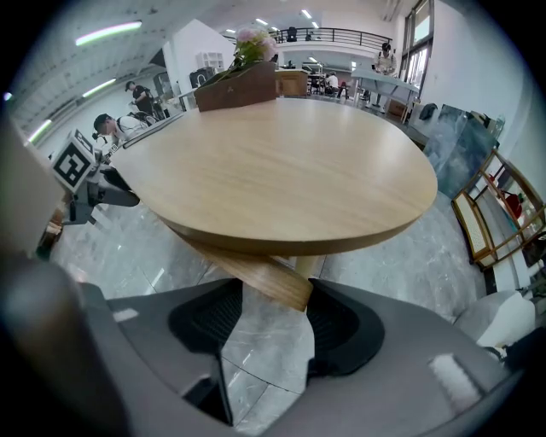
If I'm looking through this camera, how far away is the point at 323,142 in millimetres? -> roughly 90 mm
Quick sanity check: the point at 275,323 more than 500 mm out from the camera? -> no
Check which of the point at 301,325 and the point at 264,133 is farther from the camera. -> the point at 301,325
the point at 271,137 vs the point at 253,307, which is further away -> the point at 253,307
Is the point at 255,315 at less than 200 mm from the camera? -> no
